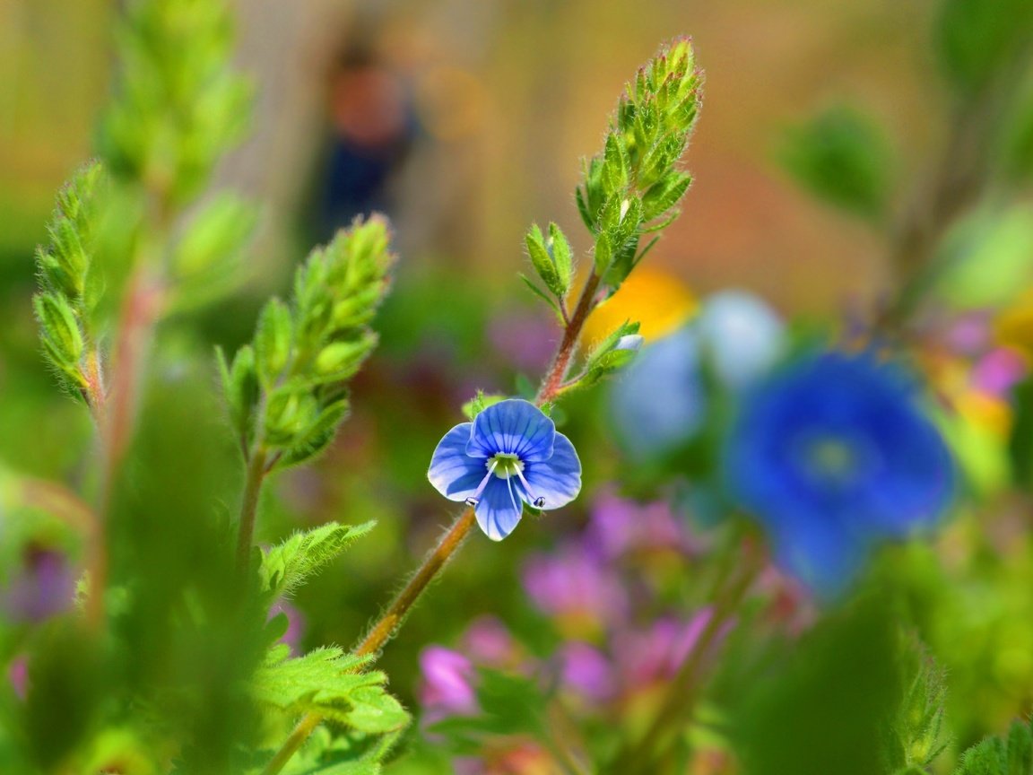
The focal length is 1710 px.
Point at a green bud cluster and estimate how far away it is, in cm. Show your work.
Pixel: (627, 177)
Endpoints: (557, 313), (691, 45)
Apparent span = √((691 - 557)² + (313 - 45)²) = 300 px
True span ≈ 2.2 cm
Distance = focal length · true span / apparent span = 1710 · 2.2 / 300 = 12.5 cm
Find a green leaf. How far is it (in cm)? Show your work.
Pixel: (328, 689)
Endpoints: (258, 671), (407, 714)
Apparent span = √((407 - 258)² + (714 - 671)²) = 155 px
True span ≈ 1.1 cm
Distance = focal length · true span / apparent span = 1710 · 1.1 / 155 = 12.1 cm
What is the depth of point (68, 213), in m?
0.11
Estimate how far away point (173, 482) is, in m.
0.09
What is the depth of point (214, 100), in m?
0.11
